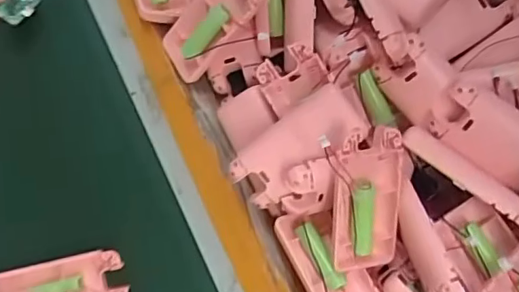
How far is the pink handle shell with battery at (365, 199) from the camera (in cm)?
35.2
